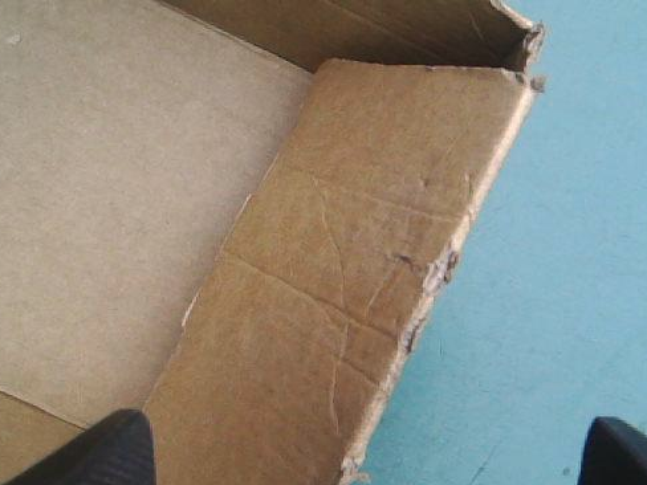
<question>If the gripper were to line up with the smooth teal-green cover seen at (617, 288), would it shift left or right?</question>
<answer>Compared with the jaws, the smooth teal-green cover seen at (617, 288) is off to the right.</answer>
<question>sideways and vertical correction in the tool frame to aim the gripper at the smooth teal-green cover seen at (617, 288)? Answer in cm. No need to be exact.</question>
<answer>The sideways and vertical offset from the gripper's axis to the smooth teal-green cover seen at (617, 288) is 11 centimeters right and 3 centimeters down.</answer>
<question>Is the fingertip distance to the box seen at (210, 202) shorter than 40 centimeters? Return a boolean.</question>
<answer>true</answer>
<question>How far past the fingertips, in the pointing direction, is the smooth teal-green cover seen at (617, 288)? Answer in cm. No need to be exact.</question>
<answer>Measured along the approach axis, the fingertips are short of the smooth teal-green cover seen at (617, 288) by 18 centimeters.</answer>
